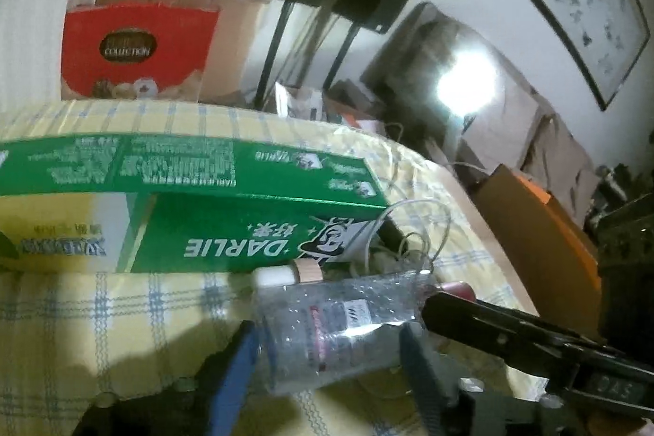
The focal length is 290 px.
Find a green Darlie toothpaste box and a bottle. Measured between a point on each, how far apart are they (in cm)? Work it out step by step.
Green Darlie toothpaste box: at (147, 204), depth ≈ 9.3 cm
Bottle: at (324, 334), depth ≈ 11.0 cm
Difference in the image plane ≈ 8.3 cm
Depth difference = 11.0 - 9.3 = 1.7 cm
Straight-line distance = √(difference in the image plane² + depth difference²) = √(8.3² + 1.7²) = 8.5 cm
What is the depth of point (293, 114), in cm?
58.7
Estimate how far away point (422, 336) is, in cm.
10.1
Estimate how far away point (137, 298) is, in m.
0.117
